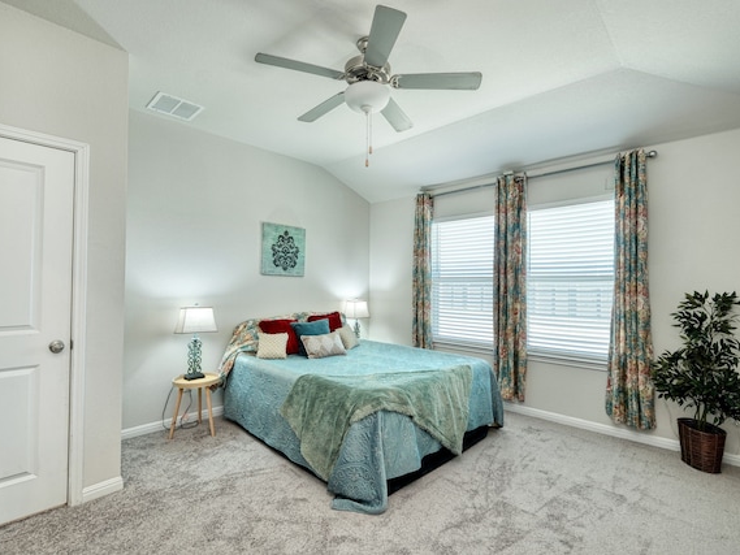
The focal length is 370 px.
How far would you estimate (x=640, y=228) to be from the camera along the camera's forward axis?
3291mm

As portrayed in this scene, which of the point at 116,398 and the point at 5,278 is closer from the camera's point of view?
the point at 5,278

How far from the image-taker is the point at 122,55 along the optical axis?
239 centimetres

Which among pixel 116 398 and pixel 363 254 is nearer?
pixel 116 398

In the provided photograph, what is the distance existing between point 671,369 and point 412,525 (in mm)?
2447

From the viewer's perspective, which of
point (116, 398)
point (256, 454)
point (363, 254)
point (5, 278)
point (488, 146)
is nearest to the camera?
point (5, 278)

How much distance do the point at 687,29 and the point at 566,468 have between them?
9.42 ft

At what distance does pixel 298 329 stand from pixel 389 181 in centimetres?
228

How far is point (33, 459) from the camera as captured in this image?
2.05 meters

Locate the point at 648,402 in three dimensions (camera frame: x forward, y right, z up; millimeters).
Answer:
(3213, 2333, -1049)

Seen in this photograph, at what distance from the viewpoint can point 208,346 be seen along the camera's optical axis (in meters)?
3.73

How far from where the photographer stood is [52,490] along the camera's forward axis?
2105mm

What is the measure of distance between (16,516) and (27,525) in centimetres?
11

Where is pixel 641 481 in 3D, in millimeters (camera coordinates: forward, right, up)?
(2628, 1864, -1404)

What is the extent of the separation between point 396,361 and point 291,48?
259 centimetres

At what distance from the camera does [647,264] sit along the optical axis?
329 cm

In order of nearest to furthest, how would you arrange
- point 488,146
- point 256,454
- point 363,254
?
point 256,454 → point 488,146 → point 363,254

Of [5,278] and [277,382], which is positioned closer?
[5,278]

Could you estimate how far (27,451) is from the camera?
2.03m

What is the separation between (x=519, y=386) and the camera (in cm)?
395

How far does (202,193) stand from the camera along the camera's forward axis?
3.69 m

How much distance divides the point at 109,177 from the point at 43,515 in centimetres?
201

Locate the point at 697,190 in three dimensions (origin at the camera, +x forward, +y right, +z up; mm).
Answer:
(3135, 2669, 711)
